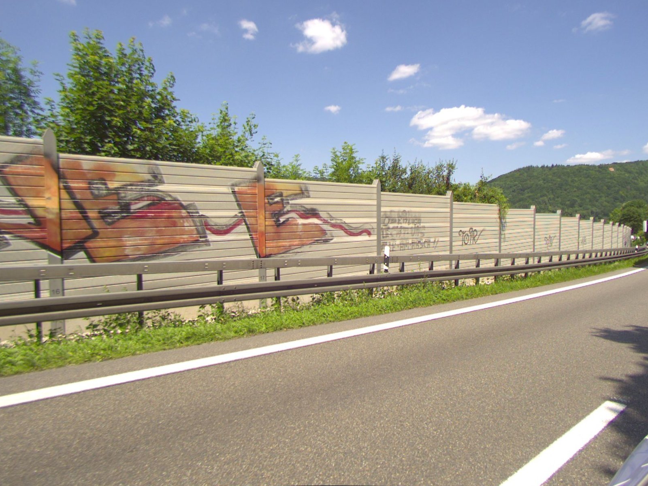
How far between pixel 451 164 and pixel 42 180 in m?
15.1

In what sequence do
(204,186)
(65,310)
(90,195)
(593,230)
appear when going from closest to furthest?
(65,310)
(90,195)
(204,186)
(593,230)

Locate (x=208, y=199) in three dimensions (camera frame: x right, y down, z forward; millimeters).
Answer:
(-2437, -884, 8588)

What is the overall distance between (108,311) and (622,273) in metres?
21.6

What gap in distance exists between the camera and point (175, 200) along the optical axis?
815 centimetres

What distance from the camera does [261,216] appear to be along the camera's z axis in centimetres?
938

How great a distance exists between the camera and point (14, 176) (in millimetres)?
6545

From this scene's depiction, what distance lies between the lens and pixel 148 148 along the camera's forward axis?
31.1 ft

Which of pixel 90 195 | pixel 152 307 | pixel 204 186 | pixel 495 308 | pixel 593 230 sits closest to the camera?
pixel 152 307

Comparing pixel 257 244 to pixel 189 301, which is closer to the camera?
pixel 189 301

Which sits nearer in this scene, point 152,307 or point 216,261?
point 152,307

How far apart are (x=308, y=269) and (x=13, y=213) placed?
19.8 feet

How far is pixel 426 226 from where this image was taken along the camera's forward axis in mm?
13513

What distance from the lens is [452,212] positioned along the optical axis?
47.3 feet

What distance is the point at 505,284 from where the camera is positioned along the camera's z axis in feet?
42.1

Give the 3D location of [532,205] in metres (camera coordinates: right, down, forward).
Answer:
(10.46, -1.82, 19.84)

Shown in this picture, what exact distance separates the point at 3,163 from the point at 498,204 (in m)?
16.3

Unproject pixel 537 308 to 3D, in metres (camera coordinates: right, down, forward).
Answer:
(4.99, 1.46, 9.26)

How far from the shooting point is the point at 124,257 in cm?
761

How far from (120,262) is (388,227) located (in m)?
7.87

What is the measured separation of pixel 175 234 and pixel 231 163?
3323 millimetres

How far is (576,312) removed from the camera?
8578 millimetres
